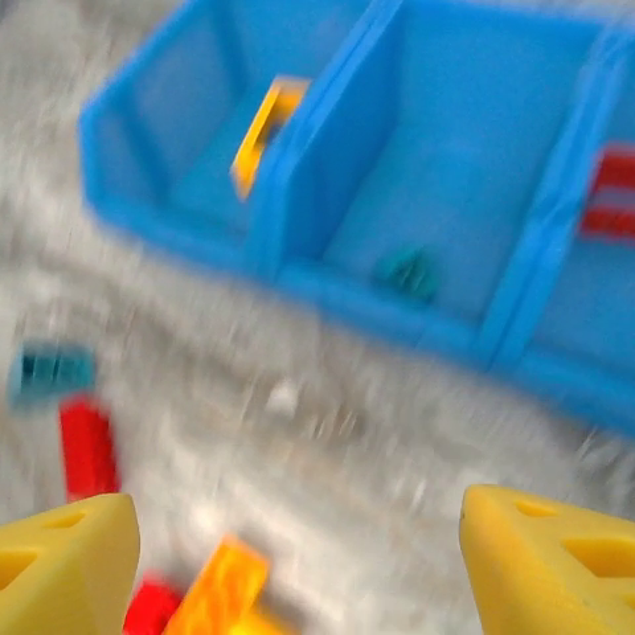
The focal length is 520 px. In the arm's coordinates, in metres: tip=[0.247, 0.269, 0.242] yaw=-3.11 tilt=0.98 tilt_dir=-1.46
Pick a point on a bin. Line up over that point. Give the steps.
Bin: pixel (397, 197)
Going straight down, the gripper lands at: (351, 584)
Gap right in the image: about 0.058 m
Gap up in the image: about 0.277 m
Image right, in the arm's axes = (cos(yaw), sin(yaw)) = (cos(-3.11), sin(-3.11)) = (-1.000, -0.032)
Image up, in the arm's axes = (-sin(yaw), cos(yaw)) = (0.032, -1.000)
Move = gap right * image right + gap up * image up = 0.058 * (-1.000, -0.032) + 0.277 * (0.032, -1.000) = (-0.049, -0.279) m
Goal = tip + move = (0.247, 0.269) + (-0.049, -0.279) = (0.198, -0.010) m
Distance to move = sqrt((-0.049)^2 + (-0.279)^2) = 0.283 m
Lined up to begin with (within 0.02 m)? 0.283 >= 0.02, so no
